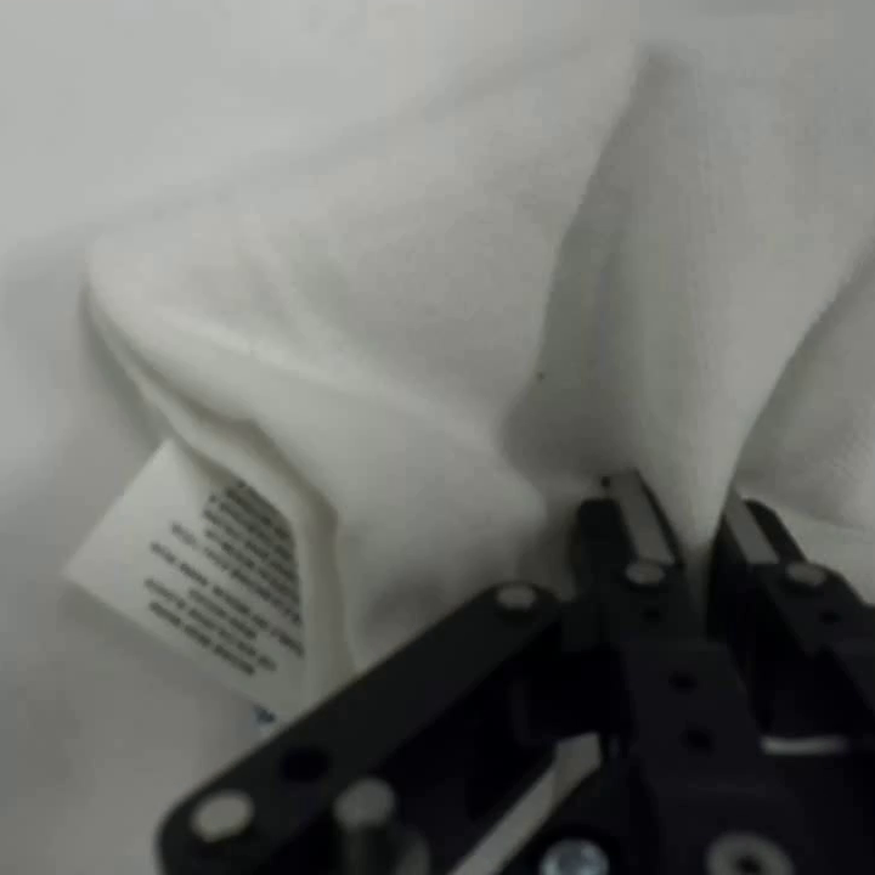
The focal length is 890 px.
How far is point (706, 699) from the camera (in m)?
0.095
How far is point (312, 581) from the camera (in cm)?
16.0
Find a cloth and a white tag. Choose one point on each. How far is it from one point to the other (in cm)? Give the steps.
Cloth: pixel (597, 269), depth ≈ 15.6 cm
White tag: pixel (187, 557), depth ≈ 16.4 cm
Difference across the image ≈ 9.1 cm
Depth difference = 16.4 - 15.6 = 0.8 cm
Straight-line distance = √(difference across the image² + depth difference²) = √(9.1² + 0.8²) = 9.1 cm
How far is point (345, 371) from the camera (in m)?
0.155
